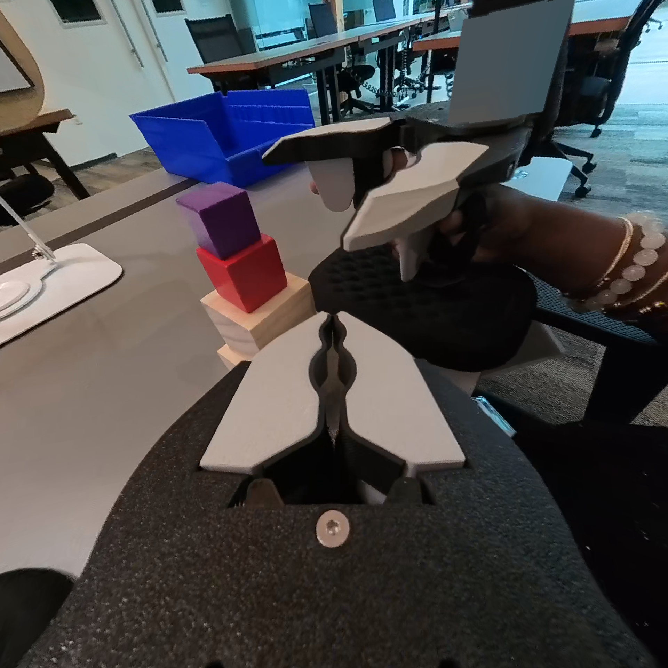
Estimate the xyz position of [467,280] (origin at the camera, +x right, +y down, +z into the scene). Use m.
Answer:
(0.107, -0.043, 0.226)

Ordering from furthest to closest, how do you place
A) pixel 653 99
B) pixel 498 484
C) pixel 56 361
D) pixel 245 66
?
pixel 653 99
pixel 245 66
pixel 56 361
pixel 498 484

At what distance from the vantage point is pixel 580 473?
0.15 m

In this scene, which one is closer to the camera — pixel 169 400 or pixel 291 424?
pixel 291 424

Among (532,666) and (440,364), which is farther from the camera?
(440,364)

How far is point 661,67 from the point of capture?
3221 millimetres

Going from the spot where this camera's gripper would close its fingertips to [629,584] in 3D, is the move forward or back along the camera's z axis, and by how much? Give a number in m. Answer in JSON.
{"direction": "back", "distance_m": 0.032}

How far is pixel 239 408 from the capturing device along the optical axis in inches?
3.10

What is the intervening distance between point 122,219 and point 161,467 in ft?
1.77

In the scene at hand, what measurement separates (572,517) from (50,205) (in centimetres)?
408.3

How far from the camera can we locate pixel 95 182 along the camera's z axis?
122.04 inches

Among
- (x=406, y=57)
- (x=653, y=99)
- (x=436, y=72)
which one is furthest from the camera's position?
(x=406, y=57)

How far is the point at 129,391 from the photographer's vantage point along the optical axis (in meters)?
0.22

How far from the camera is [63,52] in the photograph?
3016 millimetres

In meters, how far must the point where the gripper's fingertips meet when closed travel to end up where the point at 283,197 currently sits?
0.37

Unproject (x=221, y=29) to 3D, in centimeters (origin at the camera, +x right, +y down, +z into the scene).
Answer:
(-91.3, -246.8, 227.4)

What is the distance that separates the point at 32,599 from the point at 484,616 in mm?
193

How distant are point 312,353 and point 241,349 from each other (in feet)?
0.20

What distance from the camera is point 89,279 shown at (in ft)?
1.09

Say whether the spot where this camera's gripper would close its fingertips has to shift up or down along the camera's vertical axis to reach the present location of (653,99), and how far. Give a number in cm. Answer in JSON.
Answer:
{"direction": "up", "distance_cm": 216.7}

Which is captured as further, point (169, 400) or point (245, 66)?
point (245, 66)

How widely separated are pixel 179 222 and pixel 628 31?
2016mm

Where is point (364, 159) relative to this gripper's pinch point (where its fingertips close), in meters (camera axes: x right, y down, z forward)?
(0.022, -0.115, 0.055)

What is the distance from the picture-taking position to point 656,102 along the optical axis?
255.3 cm

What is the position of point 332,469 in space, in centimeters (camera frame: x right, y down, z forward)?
(-0.1, 7.7, 16.0)

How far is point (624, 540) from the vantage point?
0.403ft

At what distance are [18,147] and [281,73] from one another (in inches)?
64.14
